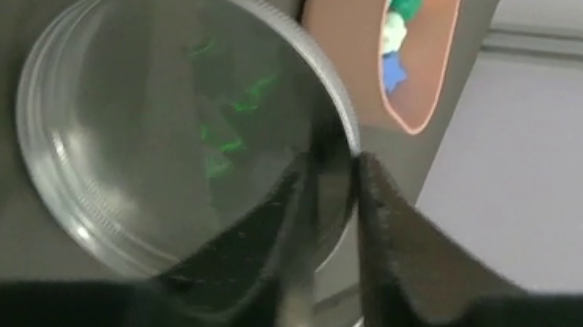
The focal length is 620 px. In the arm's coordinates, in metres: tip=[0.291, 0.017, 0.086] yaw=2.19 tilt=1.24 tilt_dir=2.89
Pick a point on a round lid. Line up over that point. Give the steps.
Round lid: at (172, 99)
Spot straight below the gripper: (100, 126)
Offset right in the picture ≈ -0.011 m (as if seen from straight overhead; perspective puts the point's pixel right of the landing spot)
Offset up in the picture ≈ 0.014 m
Picture right, in the arm's axes = (cos(yaw), sin(yaw)) = (cos(2.19), sin(2.19)) = (-0.580, 0.814)
Picture up, in the arm's axes = (-sin(yaw), cos(yaw)) = (-0.814, -0.580)
Move = offset right · picture right + offset up · picture up = -0.011 · (-0.580, 0.814) + 0.014 · (-0.814, -0.580) = (-0.005, -0.017) m
Goal = tip + move = (0.291, 0.017) + (-0.005, -0.017) = (0.286, 0.000) m
Length of the move = √((-0.005)² + (-0.017)²) = 0.018 m
Lined up before the move (within 0.02 m)? 0.018 < 0.02, so yes
